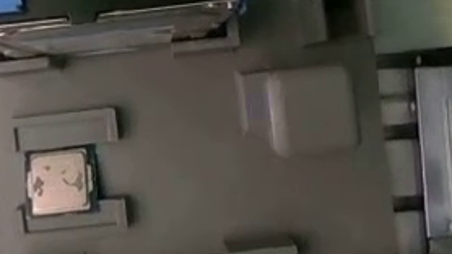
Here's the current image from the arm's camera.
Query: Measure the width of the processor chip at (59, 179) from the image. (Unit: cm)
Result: Maybe 3.3 centimeters.
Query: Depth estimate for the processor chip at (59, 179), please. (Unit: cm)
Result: About 33.5 centimeters.
